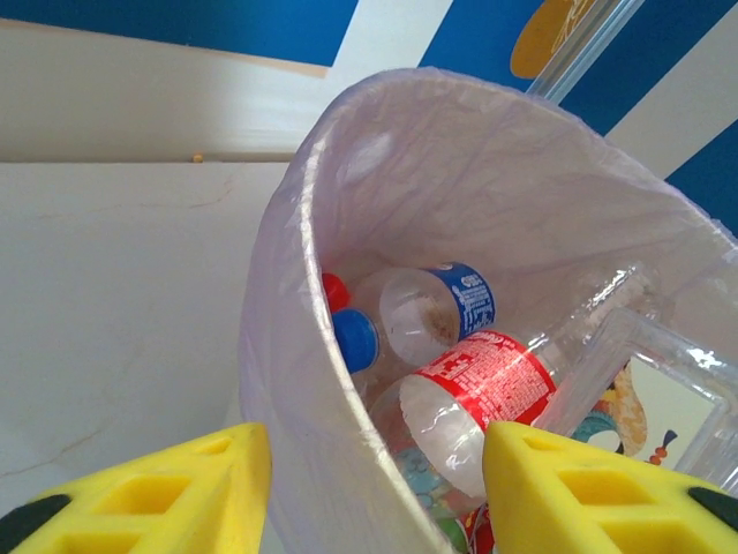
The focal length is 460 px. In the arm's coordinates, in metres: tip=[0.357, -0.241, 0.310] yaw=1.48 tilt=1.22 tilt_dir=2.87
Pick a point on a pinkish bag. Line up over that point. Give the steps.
Pinkish bag: at (461, 173)
Going straight down, the gripper lands at: (377, 445)
Gap right in the picture ≈ 0.076 m
Gap up in the picture ≈ 0.189 m
Picture right, in the arm's axes = (cos(yaw), sin(yaw)) = (cos(1.48), sin(1.48)) = (0.091, 0.996)
Picture up, in the arm's axes = (-sin(yaw), cos(yaw)) = (-0.996, 0.091)
Move = gap right × picture right + gap up × picture up = 0.076 × (0.091, 0.996) + 0.189 × (-0.996, 0.091) = (-0.181, 0.093) m
New position = tip + move = (0.357, -0.241) + (-0.181, 0.093) = (0.176, -0.148) m
Distance to move = √((-0.181)² + 0.093²) = 0.203 m
Lined up already (within 0.02 m)? 0.203 ≥ 0.02, so no
